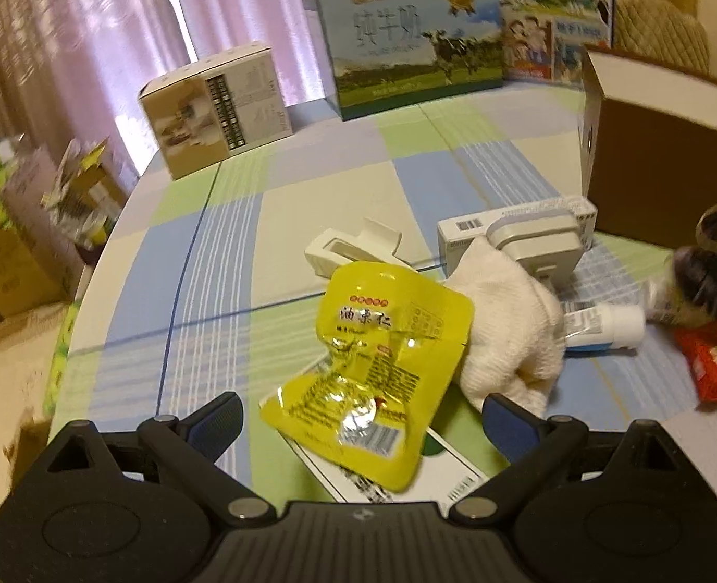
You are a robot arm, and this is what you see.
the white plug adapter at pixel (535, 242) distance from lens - 8.5 inches.
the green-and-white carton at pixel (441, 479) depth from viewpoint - 6.0 inches.
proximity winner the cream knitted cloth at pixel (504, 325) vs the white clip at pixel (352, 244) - The cream knitted cloth.
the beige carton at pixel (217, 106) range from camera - 17.4 inches.
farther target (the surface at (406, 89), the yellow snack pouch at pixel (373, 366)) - The surface at (406, 89).
